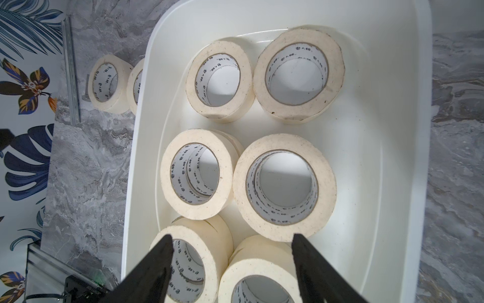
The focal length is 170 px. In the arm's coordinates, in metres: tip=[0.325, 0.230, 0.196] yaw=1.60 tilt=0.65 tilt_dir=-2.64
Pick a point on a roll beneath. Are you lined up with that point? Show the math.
Roll beneath: pixel (276, 221)
Going straight down, the gripper lands at: (273, 195)
Offset right in the picture ~ 0.010 m
Offset up in the picture ~ -0.019 m
Picture right, in the arm's axes = (cos(yaw), sin(yaw)) = (cos(1.60), sin(1.60)) = (-0.029, 1.000)
Picture up, in the arm's axes = (-sin(yaw), cos(yaw)) = (-1.000, -0.029)
Move = offset right * picture right + offset up * picture up = 0.010 * (-0.029, 1.000) + (-0.019) * (-1.000, -0.029) = (0.019, 0.011) m
New position = tip + move = (0.325, 0.230) + (0.019, 0.011) = (0.344, 0.241) m
Distance to move = sqrt(0.019**2 + 0.011**2) = 0.022 m
Lined up (within 0.02 m)? 0.022 >= 0.02, so no
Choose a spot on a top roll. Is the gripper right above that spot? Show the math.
Top roll: pixel (222, 54)
Going straight down, the gripper lands at: (273, 195)
Offset right in the picture ~ -0.073 m
Offset up in the picture ~ 0.208 m
Picture right, in the arm's axes = (cos(yaw), sin(yaw)) = (cos(1.60), sin(1.60)) = (-0.029, 1.000)
Picture up, in the arm's axes = (-sin(yaw), cos(yaw)) = (-1.000, -0.029)
Move = offset right * picture right + offset up * picture up = -0.073 * (-0.029, 1.000) + 0.208 * (-1.000, -0.029) = (-0.206, -0.079) m
New position = tip + move = (0.325, 0.230) + (-0.206, -0.079) = (0.119, 0.151) m
Distance to move = sqrt((-0.206)**2 + (-0.079)**2) = 0.221 m
Lined up (within 0.02 m)? 0.221 >= 0.02, so no
